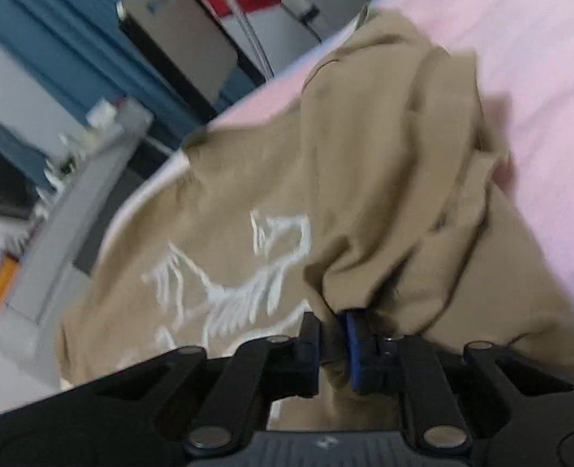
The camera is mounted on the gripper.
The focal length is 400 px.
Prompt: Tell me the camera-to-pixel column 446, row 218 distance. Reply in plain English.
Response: 5.1 inches, roughly.

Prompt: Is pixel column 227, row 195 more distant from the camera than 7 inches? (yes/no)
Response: Yes

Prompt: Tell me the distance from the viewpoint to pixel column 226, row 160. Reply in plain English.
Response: It's about 15.2 inches away.

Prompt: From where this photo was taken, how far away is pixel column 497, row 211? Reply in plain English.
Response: I'd estimate 4.9 inches.

